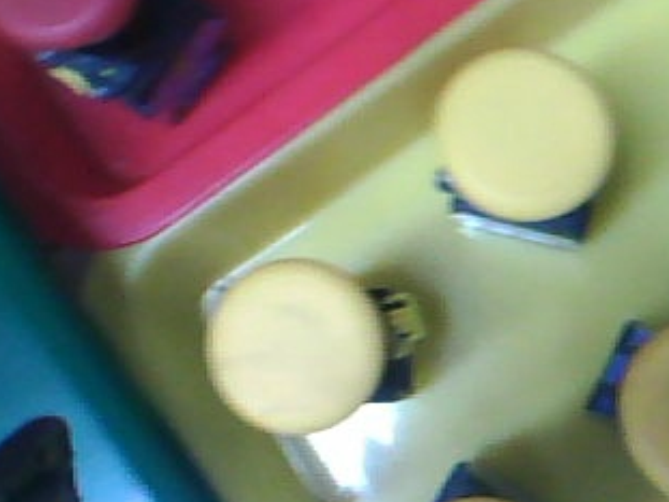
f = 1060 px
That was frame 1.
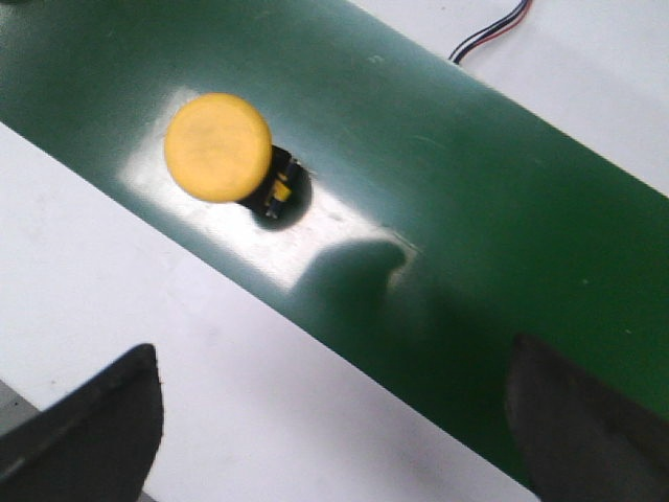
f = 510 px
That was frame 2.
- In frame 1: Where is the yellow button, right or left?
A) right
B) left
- A)
